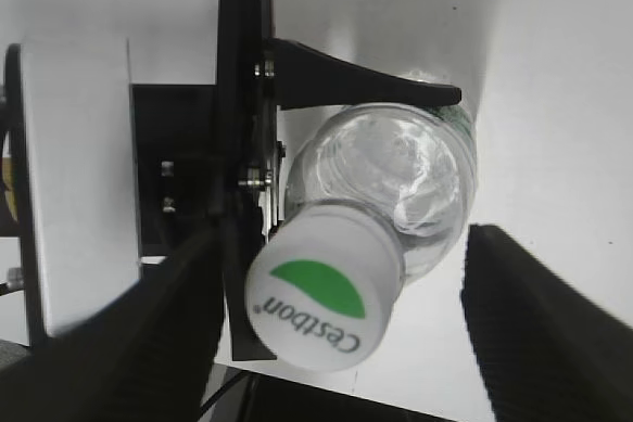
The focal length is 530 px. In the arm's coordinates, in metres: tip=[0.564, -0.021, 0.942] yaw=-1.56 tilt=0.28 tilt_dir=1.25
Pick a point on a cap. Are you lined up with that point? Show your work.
Cap: at (324, 283)
Spot straight below the gripper: (344, 266)
Gap right in the picture ≈ -0.002 m
Gap up in the picture ≈ 0.001 m
Picture right, in the arm's axes = (cos(yaw), sin(yaw)) = (cos(-1.56), sin(-1.56)) = (0.011, -1.000)
Picture up, in the arm's axes = (-sin(yaw), cos(yaw)) = (1.000, 0.011)
Move = gap right · picture right + gap up · picture up = -0.002 · (0.011, -1.000) + 0.001 · (1.000, 0.011) = (0.001, 0.002) m
Goal = tip + move = (0.564, -0.021) + (0.001, 0.002) = (0.565, -0.019) m
Length of the move = √(0.001² + 0.002²) = 0.002 m
Lined up (within 0.02 m)? 0.002 < 0.02, so yes
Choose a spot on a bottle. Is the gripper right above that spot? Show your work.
Bottle: at (380, 191)
Spot straight below the gripper: (344, 266)
Gap right in the picture ≈ -0.002 m
Gap up in the picture ≈ -0.004 m
Picture right, in the arm's axes = (cos(yaw), sin(yaw)) = (cos(-1.56), sin(-1.56)) = (0.011, -1.000)
Picture up, in the arm's axes = (-sin(yaw), cos(yaw)) = (1.000, 0.011)
Move = gap right · picture right + gap up · picture up = -0.002 · (0.011, -1.000) + (-0.004) · (1.000, 0.011) = (-0.004, 0.002) m
Goal = tip + move = (0.564, -0.021) + (-0.004, 0.002) = (0.560, -0.019) m
Length of the move = √((-0.004)² + 0.002²) = 0.004 m
Lined up (within 0.02 m)? 0.004 < 0.02, so yes
